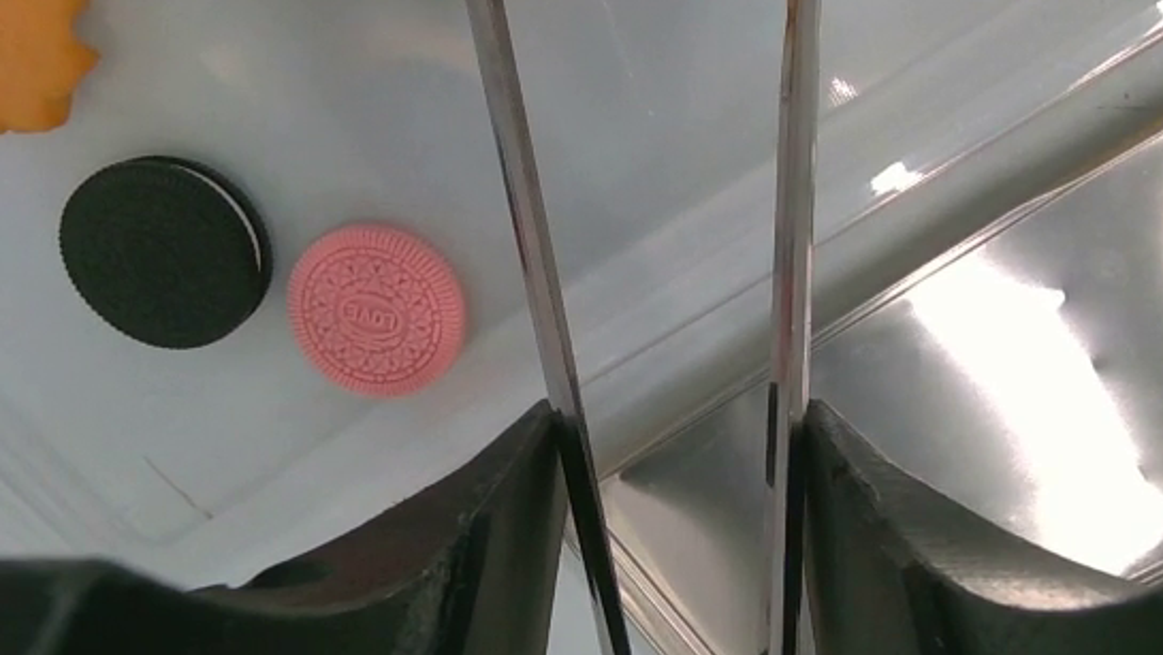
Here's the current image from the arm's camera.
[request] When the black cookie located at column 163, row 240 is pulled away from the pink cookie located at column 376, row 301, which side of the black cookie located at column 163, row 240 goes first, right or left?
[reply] left
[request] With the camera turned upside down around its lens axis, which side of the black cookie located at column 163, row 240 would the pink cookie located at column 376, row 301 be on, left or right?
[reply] left
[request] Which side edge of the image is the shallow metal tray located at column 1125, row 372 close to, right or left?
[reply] right
